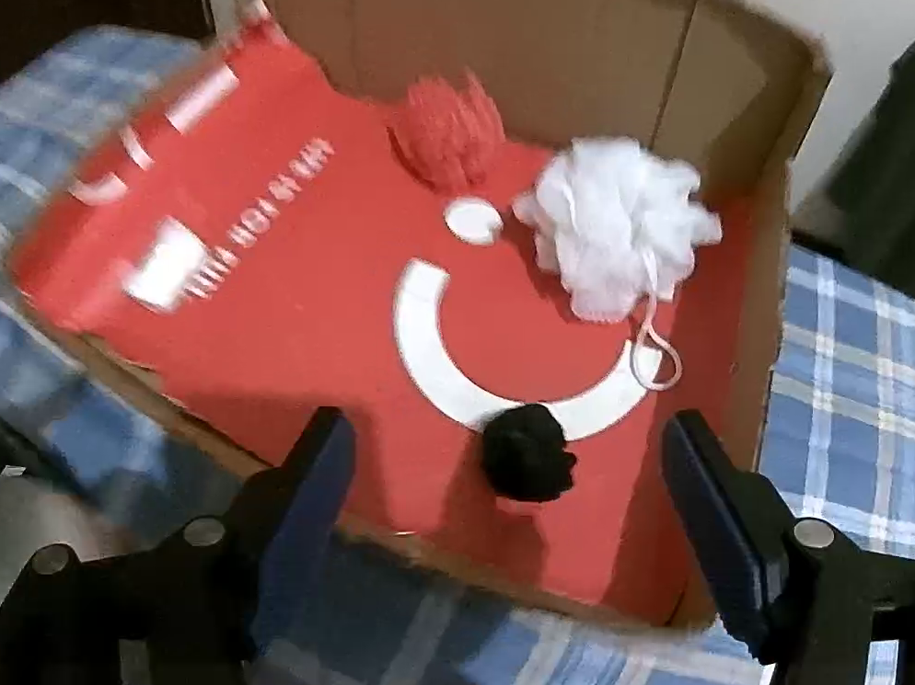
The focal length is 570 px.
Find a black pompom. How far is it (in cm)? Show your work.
Position in the image: (526, 463)
Edge pixels: (485, 475), (565, 439)
Span in the image = sqrt((565 - 485)^2 + (475 - 439)^2) = 88 px
Actual span ≈ 3.6 cm
Depth = focal length * actual span / span in the image = 570 * 3.6 / 88 = 23.3 cm
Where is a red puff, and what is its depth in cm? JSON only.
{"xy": [445, 131], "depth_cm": 30.8}
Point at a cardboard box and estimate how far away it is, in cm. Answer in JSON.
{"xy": [578, 48], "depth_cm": 30.9}
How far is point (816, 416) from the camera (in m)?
0.269
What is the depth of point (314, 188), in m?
0.337
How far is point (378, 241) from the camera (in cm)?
31.4
